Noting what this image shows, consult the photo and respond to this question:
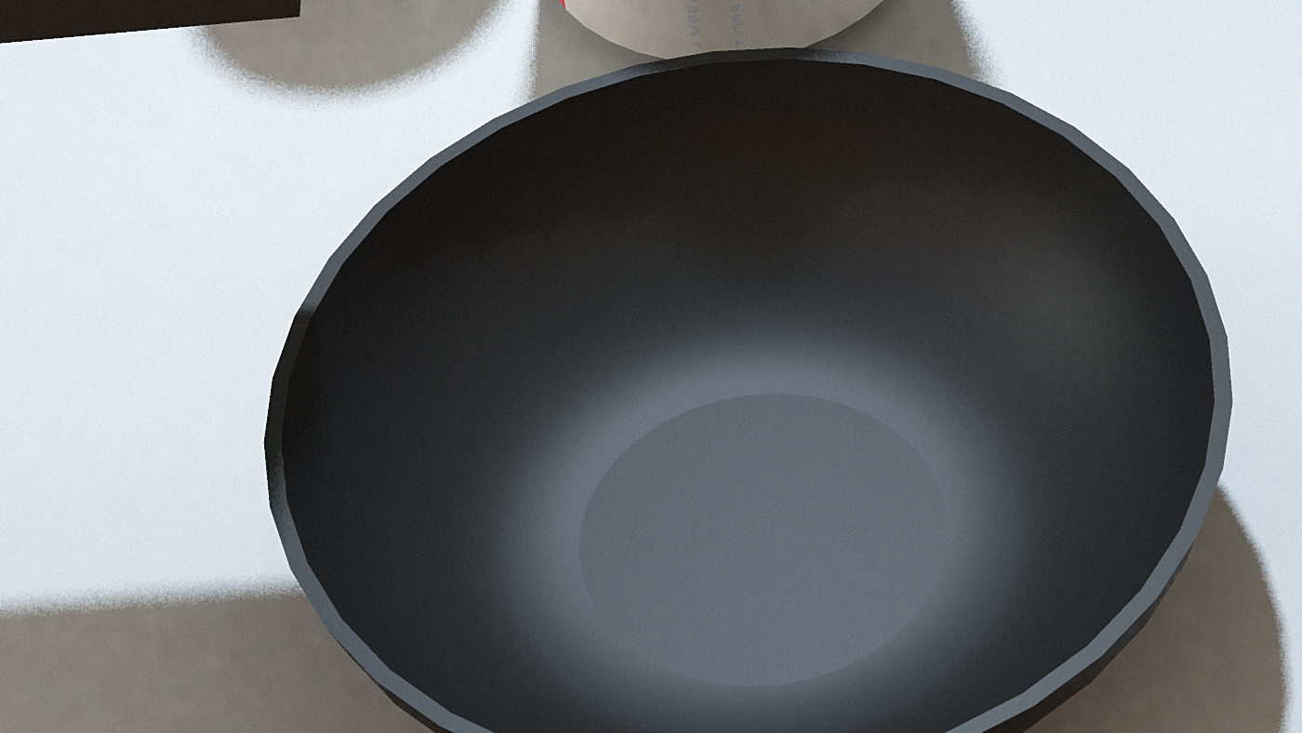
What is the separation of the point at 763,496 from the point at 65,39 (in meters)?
0.198

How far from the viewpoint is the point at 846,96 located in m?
0.690

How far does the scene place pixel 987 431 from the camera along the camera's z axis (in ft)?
2.218

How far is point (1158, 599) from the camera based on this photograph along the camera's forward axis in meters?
0.604

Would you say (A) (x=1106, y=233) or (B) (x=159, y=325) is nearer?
(A) (x=1106, y=233)

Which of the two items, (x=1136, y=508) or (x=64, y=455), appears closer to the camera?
(x=1136, y=508)

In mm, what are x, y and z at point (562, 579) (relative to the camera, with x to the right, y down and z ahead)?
(-16, 38, 666)

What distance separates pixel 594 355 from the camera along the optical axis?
694 mm

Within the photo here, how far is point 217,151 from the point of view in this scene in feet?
2.464

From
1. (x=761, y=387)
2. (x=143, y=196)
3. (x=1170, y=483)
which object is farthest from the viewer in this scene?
(x=143, y=196)

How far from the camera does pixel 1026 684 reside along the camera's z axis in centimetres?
62.5

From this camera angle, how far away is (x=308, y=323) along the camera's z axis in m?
0.658

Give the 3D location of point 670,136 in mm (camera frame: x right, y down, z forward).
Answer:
(4, -43, 696)

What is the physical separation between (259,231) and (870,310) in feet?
0.412

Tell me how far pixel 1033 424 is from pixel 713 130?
0.082 meters

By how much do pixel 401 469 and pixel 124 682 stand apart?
6.2 centimetres

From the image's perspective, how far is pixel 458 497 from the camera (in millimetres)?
673
